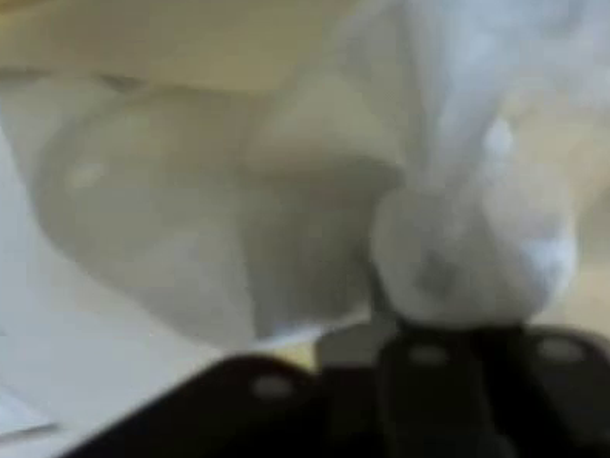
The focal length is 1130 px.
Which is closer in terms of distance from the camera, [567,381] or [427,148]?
[567,381]

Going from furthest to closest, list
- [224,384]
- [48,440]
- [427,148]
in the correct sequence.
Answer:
1. [48,440]
2. [427,148]
3. [224,384]

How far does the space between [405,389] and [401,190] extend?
3.6 cm

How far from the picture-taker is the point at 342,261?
0.528 feet

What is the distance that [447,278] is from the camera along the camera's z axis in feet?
0.476

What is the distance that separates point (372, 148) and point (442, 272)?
2.0 centimetres

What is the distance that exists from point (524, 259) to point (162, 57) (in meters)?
0.059

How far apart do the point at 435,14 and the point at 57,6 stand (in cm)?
5.3

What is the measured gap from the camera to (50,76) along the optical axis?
0.543 ft

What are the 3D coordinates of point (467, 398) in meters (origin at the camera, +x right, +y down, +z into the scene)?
(0.017, 0.017, 0.118)

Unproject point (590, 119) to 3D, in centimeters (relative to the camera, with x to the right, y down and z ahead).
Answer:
(3.8, -1.5, 15.5)

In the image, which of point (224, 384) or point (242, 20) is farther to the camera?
point (242, 20)

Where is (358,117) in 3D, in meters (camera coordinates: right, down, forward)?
(0.007, -0.015, 0.151)

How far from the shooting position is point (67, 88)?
0.547ft

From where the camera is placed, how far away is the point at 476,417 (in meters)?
0.112

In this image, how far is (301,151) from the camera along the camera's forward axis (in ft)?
0.513

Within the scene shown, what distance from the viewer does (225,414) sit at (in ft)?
0.376

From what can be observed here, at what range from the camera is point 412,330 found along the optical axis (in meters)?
0.138

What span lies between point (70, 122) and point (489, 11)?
6.5cm

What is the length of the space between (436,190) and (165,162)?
0.045 meters

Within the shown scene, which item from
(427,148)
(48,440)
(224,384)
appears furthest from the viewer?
(48,440)

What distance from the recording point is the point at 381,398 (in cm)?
11.9
